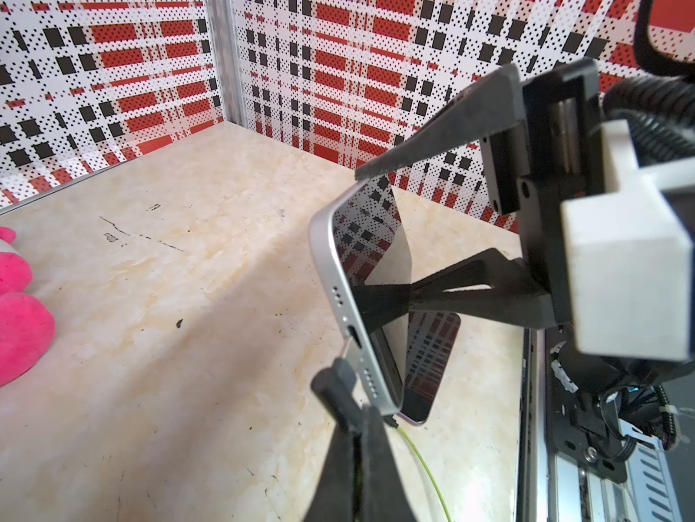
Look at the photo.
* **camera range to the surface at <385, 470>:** 6.9 cm
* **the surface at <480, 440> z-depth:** 29.0 cm
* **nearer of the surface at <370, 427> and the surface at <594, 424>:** the surface at <370, 427>
